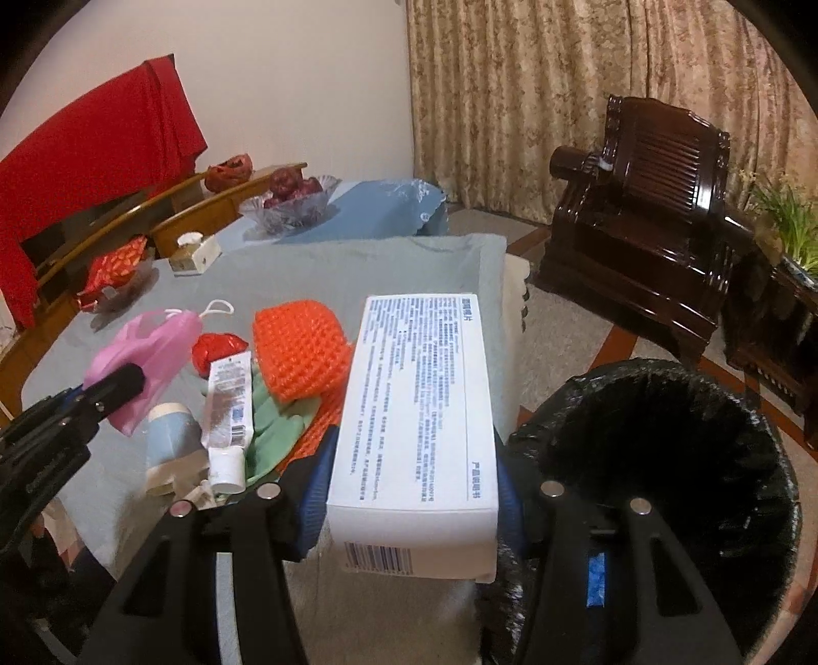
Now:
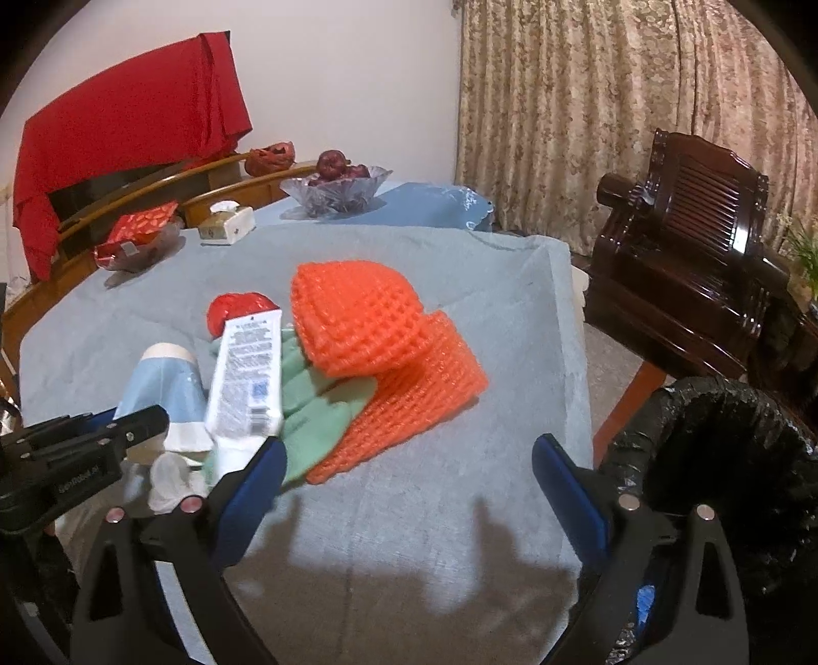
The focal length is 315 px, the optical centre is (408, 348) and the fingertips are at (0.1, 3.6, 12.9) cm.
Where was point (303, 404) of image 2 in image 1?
[271, 423]
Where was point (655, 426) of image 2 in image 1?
[556, 417]
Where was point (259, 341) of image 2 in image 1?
[236, 377]
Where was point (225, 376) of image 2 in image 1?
[213, 405]
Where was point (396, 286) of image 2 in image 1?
[325, 324]
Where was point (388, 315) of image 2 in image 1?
[318, 351]
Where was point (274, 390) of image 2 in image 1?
[247, 413]
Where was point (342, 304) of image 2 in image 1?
[286, 345]
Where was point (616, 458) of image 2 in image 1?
[516, 448]
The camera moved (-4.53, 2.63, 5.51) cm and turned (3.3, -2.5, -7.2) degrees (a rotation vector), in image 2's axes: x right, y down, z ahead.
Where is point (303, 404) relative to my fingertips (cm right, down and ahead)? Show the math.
In image 1: (271, 423)
Lens distortion: too large to triangulate
Depth by eye ≈ 18.3 cm
Right of the camera ≈ -6.4 cm
Down from the camera ≈ 3.4 cm
From the fingertips = (right, down, depth) - fingertips = (-6.4, 3.4, 18.3) - (0.1, 3.6, 12.9) = (-6.5, -0.2, 5.4) cm
Between the fingers? no
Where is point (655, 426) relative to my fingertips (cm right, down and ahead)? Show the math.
In image 1: (556, 417)
Lens distortion: too large to triangulate
Depth by eye ≈ 15.1 cm
Right of the camera ≈ 15.7 cm
Down from the camera ≈ 5.0 cm
From the fingertips = (right, down, depth) - fingertips = (15.7, 5.0, 15.1) - (0.1, 3.6, 12.9) = (15.6, 1.4, 2.2) cm
Between the fingers? no
